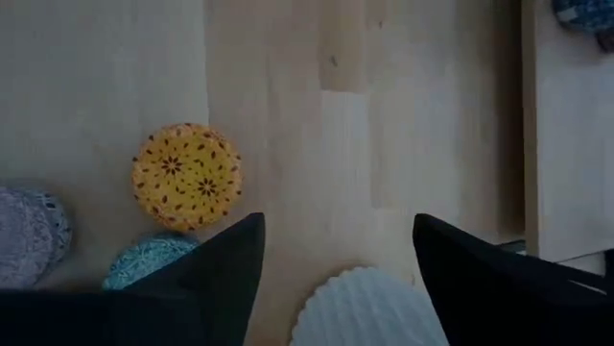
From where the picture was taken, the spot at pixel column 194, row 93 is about 8.4 inches away.
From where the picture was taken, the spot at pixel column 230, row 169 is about 7.2 inches away.
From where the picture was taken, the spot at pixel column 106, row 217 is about 7.7 inches away.
